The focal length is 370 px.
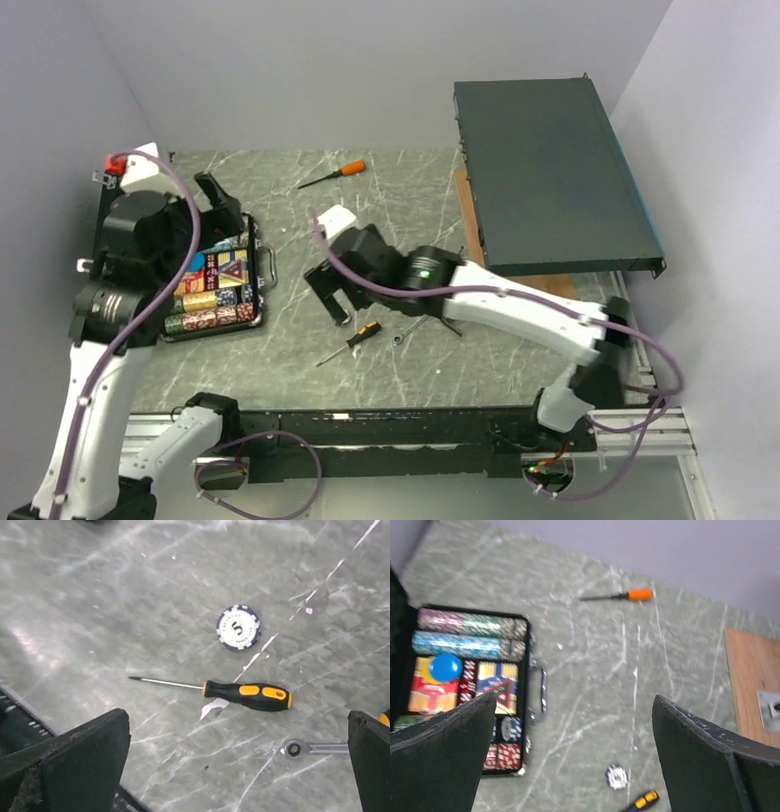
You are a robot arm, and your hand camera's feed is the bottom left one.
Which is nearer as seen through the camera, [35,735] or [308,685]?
[308,685]

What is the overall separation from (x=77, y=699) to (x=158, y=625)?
10.9cm

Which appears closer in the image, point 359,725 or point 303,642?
point 359,725

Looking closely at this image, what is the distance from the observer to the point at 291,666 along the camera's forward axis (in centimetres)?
36.0

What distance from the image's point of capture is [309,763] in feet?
1.18

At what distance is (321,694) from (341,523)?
171 mm

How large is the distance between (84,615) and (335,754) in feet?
0.94

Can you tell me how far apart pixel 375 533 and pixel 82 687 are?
0.33 metres

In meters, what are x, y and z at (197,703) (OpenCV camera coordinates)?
(0.003, 0.038, 0.372)

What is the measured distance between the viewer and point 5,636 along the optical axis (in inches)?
15.46

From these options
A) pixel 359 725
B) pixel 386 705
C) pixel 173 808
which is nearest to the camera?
pixel 359 725

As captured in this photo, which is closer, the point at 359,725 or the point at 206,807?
the point at 359,725

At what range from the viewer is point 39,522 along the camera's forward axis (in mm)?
385

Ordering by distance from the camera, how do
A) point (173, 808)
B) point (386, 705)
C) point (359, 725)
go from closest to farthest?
point (359, 725) < point (386, 705) < point (173, 808)

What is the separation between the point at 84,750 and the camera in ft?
0.38

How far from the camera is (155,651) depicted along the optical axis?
1.233 ft

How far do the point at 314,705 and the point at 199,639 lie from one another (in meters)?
0.13

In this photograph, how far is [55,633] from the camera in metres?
0.39

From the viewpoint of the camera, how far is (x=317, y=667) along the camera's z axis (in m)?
0.36

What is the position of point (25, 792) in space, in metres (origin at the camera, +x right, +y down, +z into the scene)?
(-0.037, 0.028, 0.088)

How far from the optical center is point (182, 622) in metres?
0.37

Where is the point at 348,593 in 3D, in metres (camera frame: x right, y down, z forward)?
(0.152, -0.073, 0.351)

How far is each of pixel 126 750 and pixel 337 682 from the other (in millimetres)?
267
